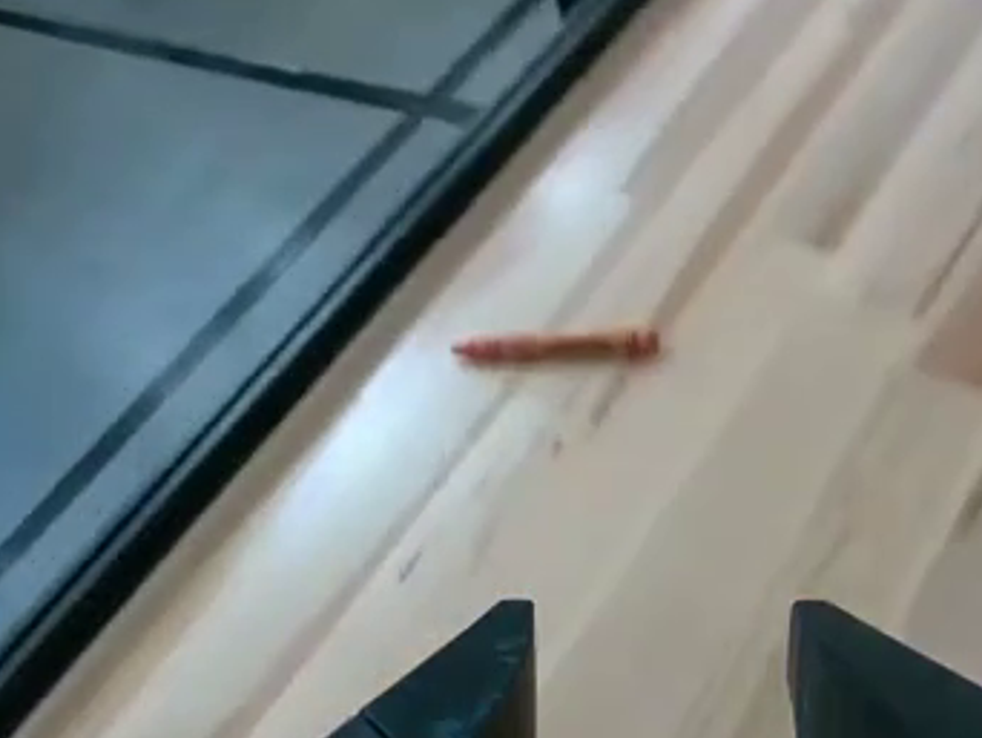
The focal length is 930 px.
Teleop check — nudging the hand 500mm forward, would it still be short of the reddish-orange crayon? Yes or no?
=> no
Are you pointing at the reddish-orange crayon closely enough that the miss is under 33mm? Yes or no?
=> yes
